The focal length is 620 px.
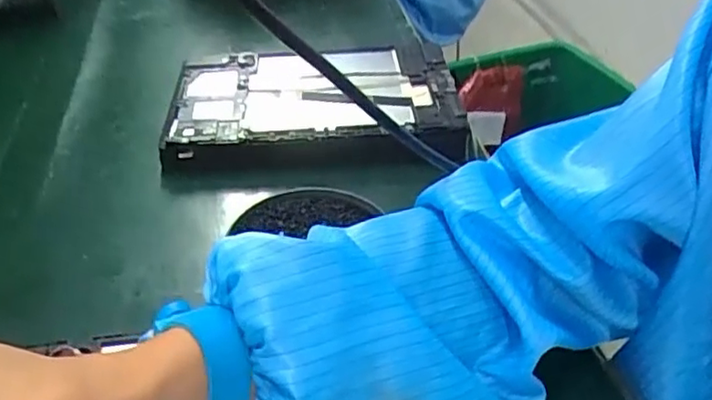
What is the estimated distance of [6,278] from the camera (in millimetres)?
396

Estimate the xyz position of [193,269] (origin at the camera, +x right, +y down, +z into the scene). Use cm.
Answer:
(-10.6, 4.6, 41.0)

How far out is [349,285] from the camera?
0.24 metres

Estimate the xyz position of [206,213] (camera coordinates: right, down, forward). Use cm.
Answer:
(-10.9, 1.0, 45.6)

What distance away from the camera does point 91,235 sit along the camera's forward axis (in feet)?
1.41

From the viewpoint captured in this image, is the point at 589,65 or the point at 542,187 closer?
the point at 542,187

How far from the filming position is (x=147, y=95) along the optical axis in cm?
56.0

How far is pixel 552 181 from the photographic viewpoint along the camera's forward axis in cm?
29.0

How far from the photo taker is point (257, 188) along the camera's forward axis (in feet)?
1.58

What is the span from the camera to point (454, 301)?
295 mm

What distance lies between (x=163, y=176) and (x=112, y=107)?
4.49 inches

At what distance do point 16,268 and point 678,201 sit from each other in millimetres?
384

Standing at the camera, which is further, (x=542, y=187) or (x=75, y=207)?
(x=75, y=207)

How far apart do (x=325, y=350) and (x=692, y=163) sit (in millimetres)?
165

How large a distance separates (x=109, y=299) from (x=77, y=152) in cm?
16.4

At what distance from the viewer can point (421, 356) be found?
0.26 metres

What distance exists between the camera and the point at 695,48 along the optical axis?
0.26 meters

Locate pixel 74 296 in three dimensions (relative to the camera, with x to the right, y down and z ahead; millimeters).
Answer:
(-175, 60, 388)

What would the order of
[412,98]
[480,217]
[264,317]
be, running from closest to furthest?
[264,317] < [480,217] < [412,98]

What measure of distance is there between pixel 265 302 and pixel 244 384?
0.04 meters

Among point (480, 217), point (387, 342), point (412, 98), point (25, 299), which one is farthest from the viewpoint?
point (412, 98)

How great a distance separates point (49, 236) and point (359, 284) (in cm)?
28.3

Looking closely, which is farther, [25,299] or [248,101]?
[248,101]
